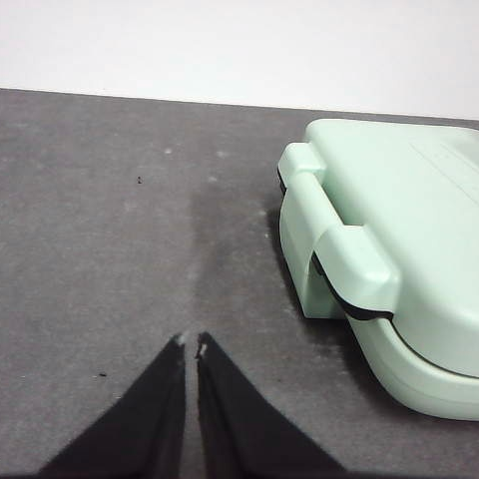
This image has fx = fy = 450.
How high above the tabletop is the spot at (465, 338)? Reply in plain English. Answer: Relative to the tabletop, the height of the spot at (465, 338) is 76 mm.
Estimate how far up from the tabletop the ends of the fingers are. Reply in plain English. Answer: The tool tip's height over the tabletop is 114 mm.
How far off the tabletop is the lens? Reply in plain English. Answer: The camera is 207 mm above the tabletop.
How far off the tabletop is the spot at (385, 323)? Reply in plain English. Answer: The spot at (385, 323) is 56 mm above the tabletop.
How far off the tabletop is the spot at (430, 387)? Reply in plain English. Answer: The spot at (430, 387) is 43 mm above the tabletop.
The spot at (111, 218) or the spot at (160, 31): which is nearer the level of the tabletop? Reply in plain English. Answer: The one that's lower is the spot at (111, 218).
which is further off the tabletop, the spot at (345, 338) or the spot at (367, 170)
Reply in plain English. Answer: Of the spot at (345, 338) and the spot at (367, 170), the spot at (367, 170) is higher.
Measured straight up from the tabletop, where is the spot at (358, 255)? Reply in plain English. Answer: The spot at (358, 255) is 79 mm above the tabletop.
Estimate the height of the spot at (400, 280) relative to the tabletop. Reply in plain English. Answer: The spot at (400, 280) is 79 mm above the tabletop.
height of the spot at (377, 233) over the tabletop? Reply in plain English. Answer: Relative to the tabletop, the height of the spot at (377, 233) is 83 mm.
